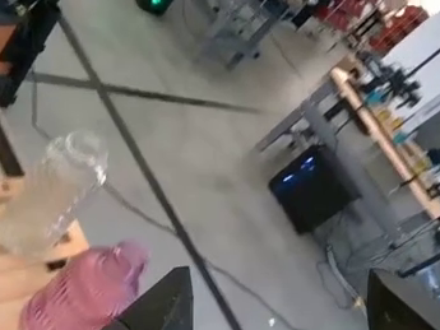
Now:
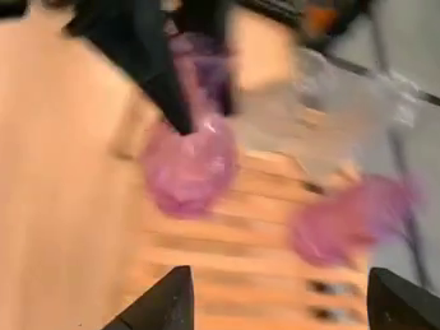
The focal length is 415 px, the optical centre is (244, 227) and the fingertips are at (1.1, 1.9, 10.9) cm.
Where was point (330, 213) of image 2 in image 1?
[66, 293]
